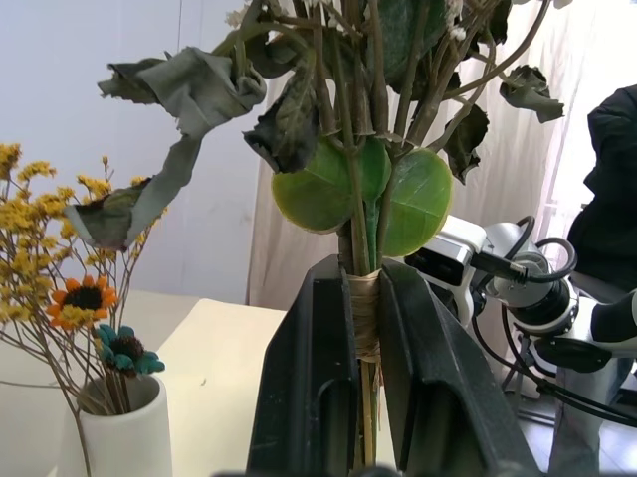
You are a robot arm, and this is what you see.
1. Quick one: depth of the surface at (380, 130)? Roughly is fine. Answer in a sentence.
The camera is 9 centimeters from the surface at (380, 130).
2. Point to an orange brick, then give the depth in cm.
I don't see any orange brick in this image.
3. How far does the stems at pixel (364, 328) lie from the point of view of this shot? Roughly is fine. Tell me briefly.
9 centimeters.
